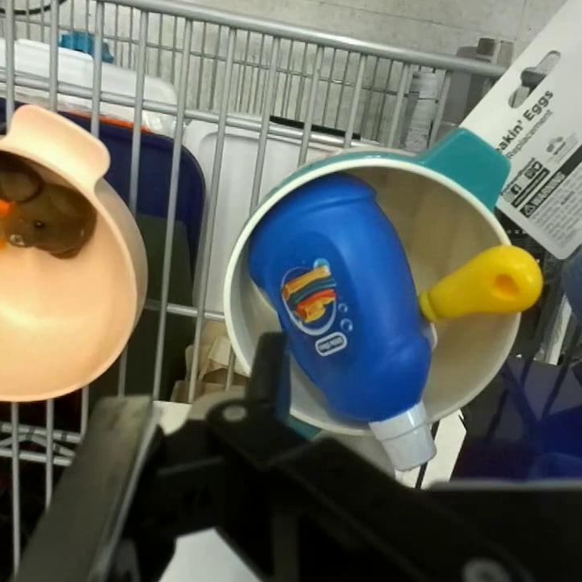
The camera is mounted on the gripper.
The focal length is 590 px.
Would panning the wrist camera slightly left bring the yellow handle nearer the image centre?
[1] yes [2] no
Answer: 2
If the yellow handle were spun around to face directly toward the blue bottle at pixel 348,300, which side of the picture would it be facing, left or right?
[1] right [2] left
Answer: 2
